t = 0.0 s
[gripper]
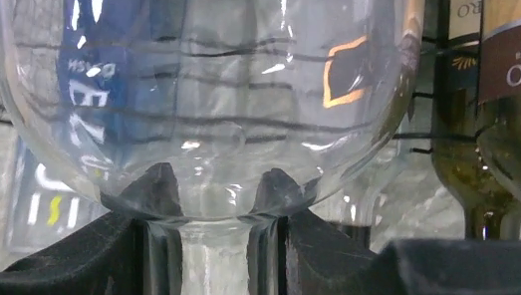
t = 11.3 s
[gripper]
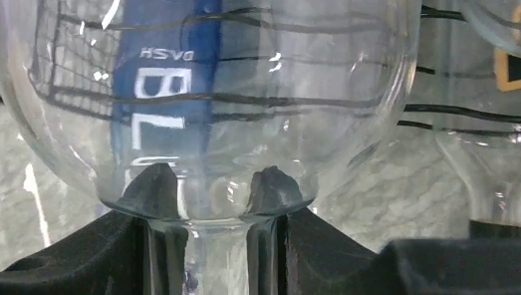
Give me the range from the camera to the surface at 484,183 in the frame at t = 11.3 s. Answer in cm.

That's 27.9 cm.

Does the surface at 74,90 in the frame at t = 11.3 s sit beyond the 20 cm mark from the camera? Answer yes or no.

No.

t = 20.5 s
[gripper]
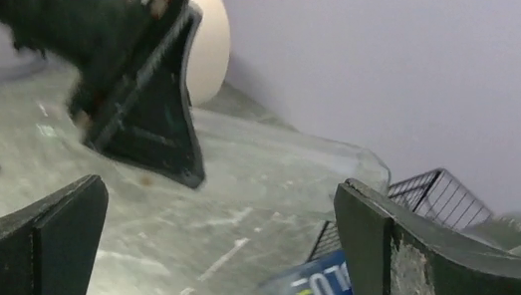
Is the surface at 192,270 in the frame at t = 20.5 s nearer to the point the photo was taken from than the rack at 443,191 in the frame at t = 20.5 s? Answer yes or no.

Yes.

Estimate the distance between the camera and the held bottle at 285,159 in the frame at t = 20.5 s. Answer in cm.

I'd say 32.5 cm.

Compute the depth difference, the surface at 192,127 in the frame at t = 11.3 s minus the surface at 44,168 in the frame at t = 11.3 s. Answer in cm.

I'd say -22.6 cm.

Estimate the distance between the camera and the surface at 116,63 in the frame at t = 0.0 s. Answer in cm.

It's about 7.3 cm away.

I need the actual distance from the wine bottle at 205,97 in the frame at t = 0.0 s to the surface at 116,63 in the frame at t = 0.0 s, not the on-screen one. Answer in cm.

Estimated: 1.7 cm.

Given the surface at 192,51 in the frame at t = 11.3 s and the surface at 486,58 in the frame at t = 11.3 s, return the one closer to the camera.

That's the surface at 192,51 in the frame at t = 11.3 s.

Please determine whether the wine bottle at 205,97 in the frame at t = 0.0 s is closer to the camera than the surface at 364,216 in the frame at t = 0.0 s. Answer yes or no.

Yes.

